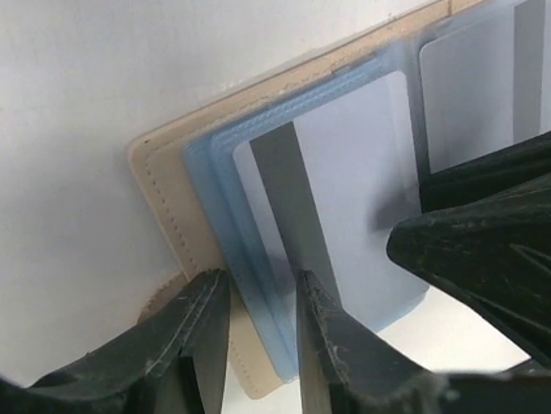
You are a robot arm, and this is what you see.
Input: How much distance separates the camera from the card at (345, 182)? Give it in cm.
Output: Approximately 15.6 centimeters
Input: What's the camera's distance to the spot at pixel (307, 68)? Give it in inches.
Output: Approximately 5.4 inches
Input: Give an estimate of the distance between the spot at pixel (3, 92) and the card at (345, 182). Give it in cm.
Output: Approximately 9.4 centimeters
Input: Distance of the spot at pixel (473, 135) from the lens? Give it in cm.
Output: Approximately 17.4 centimeters
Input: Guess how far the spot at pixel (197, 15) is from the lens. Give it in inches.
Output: Approximately 4.7 inches
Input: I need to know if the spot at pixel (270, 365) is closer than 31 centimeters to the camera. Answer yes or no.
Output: Yes
